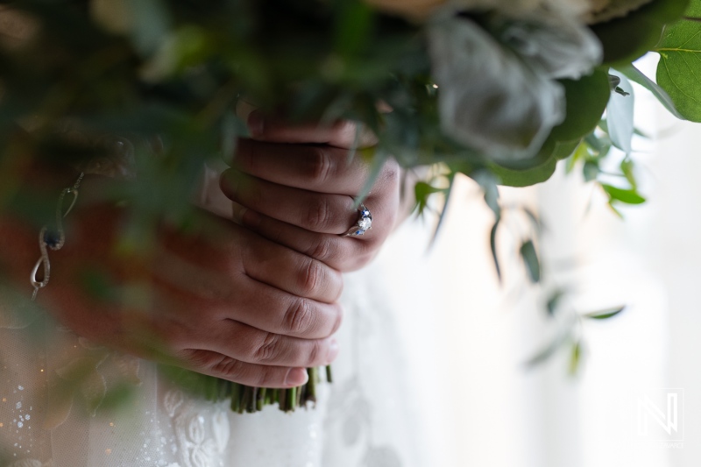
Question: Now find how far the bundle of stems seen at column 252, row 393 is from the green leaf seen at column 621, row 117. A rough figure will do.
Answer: 281mm.

